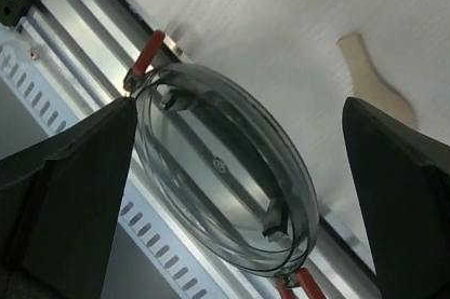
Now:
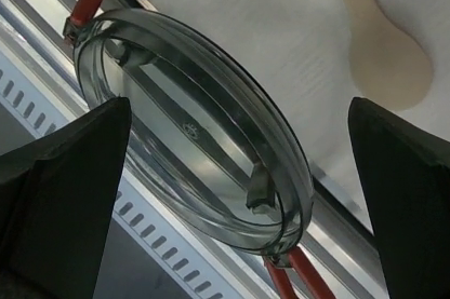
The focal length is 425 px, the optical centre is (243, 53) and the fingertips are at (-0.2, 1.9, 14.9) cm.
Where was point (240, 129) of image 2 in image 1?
[267, 162]
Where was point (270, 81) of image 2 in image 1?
[289, 128]
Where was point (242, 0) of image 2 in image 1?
[267, 63]
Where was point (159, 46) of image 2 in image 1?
[203, 91]
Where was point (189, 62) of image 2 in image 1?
[228, 104]
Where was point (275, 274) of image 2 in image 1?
[285, 295]
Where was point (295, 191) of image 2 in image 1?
[306, 216]
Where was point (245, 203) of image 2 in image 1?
[261, 231]
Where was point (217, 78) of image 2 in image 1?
[251, 121]
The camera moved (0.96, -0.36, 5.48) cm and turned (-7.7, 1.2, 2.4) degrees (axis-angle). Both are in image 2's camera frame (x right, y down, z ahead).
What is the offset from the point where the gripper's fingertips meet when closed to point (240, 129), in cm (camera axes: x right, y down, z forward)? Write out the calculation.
Same point in image 1: (267, 162)
Lens distortion: small
Corrected for the turn = (267, 162) rotated by (7.7, -1.2, -2.4) degrees = (261, 102)
Shift in y = 102 - 129 = -27 px
Pixels from centre = 102 - 53 = 49 px
Depth = (focal length · move down - pixels from centre · move ahead) / shift = (425 · (-0.36) - 49 · 5.48) / (-27) = (-153 - 268.52) / (-27) = -421.52 / (-27) = 15.6 cm
Right of the camera = (x - centre x) · depth / focal length = (240 - 243) · 15.6 / 425 = -0.1 cm
Down from the camera = (y - centre y) · depth / focal length = (129 - 53) · 15.6 / 425 = 2.8 cm
Offset = (right, down, depth) - fingertips = (-0.1, 2.8, 15.6) - (-0.2, 1.9, 14.9) = (0.1, 0.9, 0.7) cm
Would the fingertips close on that exact spot? maybe
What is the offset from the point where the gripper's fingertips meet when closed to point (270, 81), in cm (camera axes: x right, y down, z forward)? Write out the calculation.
Same point in image 1: (289, 128)
Lens distortion: small, but there's too little parallax to triangulate reliably
Estimated depth ≈ 22.0 cm
Right of the camera = (x - centre x) · depth / focal length = (270 - 243) · 22.0 / 425 = 1.4 cm
Down from the camera = (y - centre y) · depth / focal length = (81 - 53) · 22.0 / 425 = 1.4 cm
Offset = (right, down, depth) - fingertips = (1.4, 1.4, 22.0) - (-0.2, 1.9, 14.9) = (1.6, -0.5, 7.1) cm
Would the fingertips close on that exact spot? no
